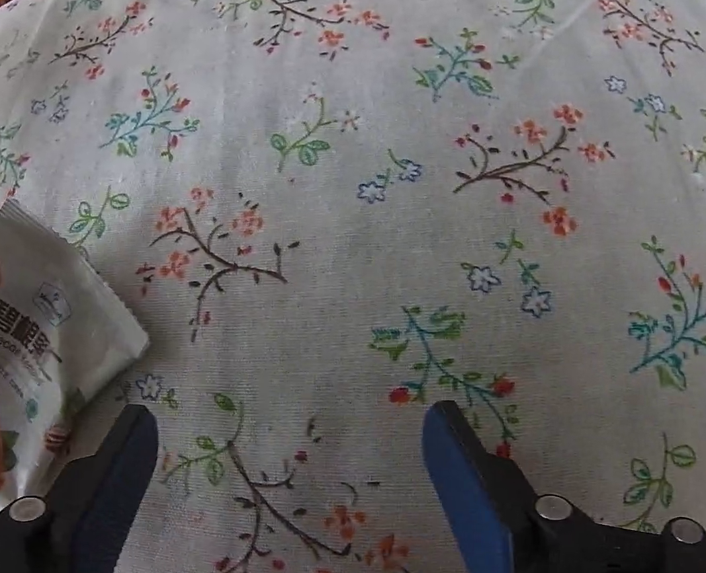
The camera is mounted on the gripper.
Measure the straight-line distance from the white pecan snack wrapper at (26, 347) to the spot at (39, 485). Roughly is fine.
52 millimeters
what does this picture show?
a pale cloth printed with small flowers and sprigs, with a white snack packet at the left edge and two dark gripper fingers at the bottom.
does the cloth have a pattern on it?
yes, it's covered in a floral print.
